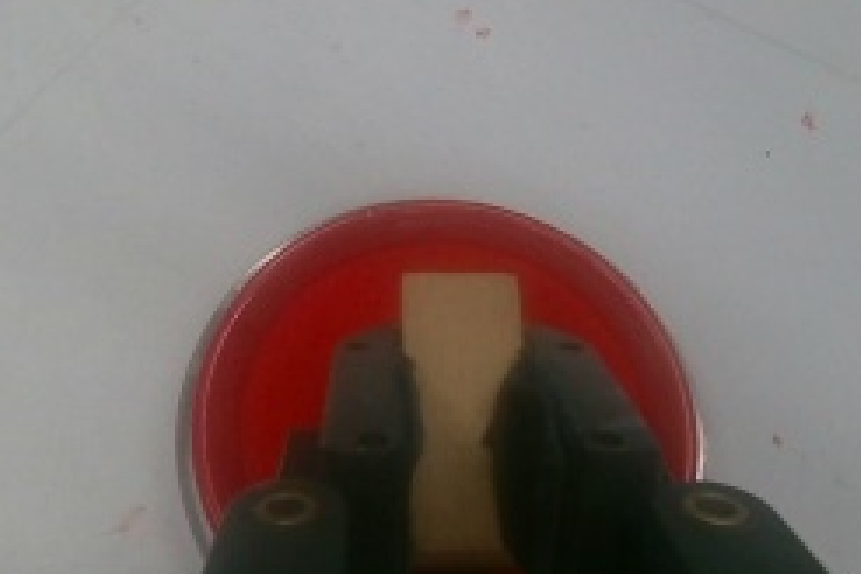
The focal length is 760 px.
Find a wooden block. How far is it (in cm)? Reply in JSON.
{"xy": [460, 309], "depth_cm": 9.7}
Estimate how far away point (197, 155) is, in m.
0.15
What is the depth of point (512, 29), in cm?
16.3
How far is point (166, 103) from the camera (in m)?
0.15
